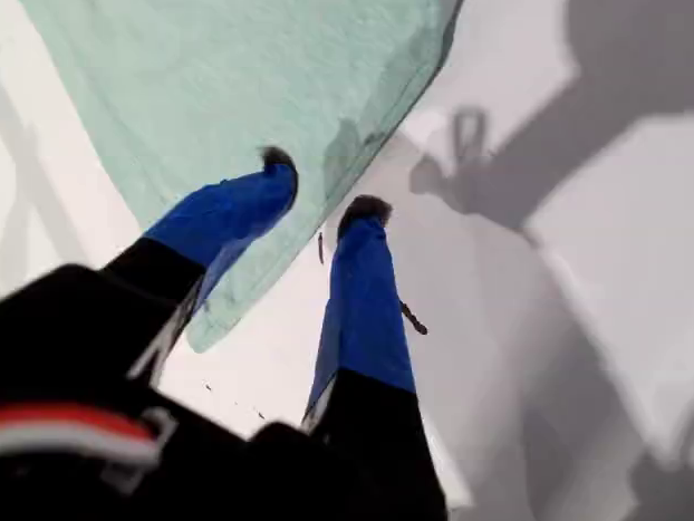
Tell me how far into the scene the spot at (626,357) sits, measured from the camera.
A: 0.163 m B: 0.091 m
A
Work out how far the spot at (566,514) is from the camera's viewpoint.
A: 0.322 m B: 0.182 m
B
depth of the spot at (595,220)
A: 0.333 m B: 0.163 m
B
How do the spot at (71,250) and the spot at (530,472) compare, which is closer to the camera?
A: the spot at (71,250) B: the spot at (530,472)
B
What's the camera's distance to the spot at (20,119)?
A: 0.415 m B: 0.198 m
A
Work out how far the spot at (55,223) is from the camera's viewpoint.
A: 0.562 m B: 0.398 m
B
